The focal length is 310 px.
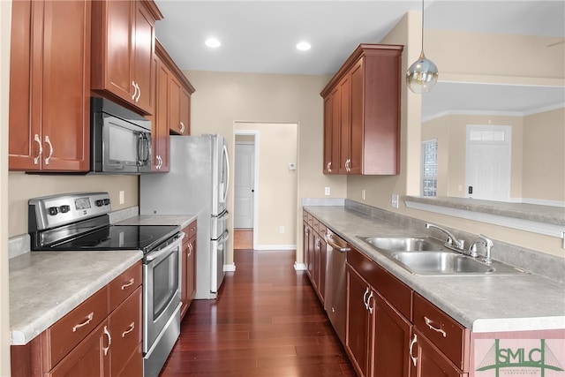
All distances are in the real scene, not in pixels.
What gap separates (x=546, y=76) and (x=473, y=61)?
94 cm

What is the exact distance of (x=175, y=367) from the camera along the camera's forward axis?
7.09 ft

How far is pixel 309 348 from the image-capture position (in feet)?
7.91

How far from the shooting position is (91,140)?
164 cm

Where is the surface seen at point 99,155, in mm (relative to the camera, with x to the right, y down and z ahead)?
(-986, -176, 1675)

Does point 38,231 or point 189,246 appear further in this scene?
point 189,246

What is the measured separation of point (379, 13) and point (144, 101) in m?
2.03

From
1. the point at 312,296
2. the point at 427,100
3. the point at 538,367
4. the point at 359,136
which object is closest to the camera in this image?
the point at 538,367

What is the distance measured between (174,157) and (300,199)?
181 centimetres

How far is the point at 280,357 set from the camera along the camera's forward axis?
7.53 ft

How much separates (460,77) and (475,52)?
0.29 metres

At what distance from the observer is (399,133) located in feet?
8.90

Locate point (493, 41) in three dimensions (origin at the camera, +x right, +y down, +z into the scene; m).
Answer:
(1.96, -1.37, 2.89)

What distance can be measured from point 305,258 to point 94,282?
10.6 feet

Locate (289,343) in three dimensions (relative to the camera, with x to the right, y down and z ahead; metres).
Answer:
(0.05, 1.23, 2.47)

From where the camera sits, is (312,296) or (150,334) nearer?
(150,334)

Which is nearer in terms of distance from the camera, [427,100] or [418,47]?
[418,47]

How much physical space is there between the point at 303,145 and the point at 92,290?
135 inches

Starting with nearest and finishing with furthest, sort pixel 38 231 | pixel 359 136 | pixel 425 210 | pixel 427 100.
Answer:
pixel 38 231 → pixel 425 210 → pixel 359 136 → pixel 427 100

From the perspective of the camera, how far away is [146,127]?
7.70ft

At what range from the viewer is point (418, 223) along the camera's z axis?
239 centimetres

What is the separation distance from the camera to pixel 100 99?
5.46 feet

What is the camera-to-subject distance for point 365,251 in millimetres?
1797
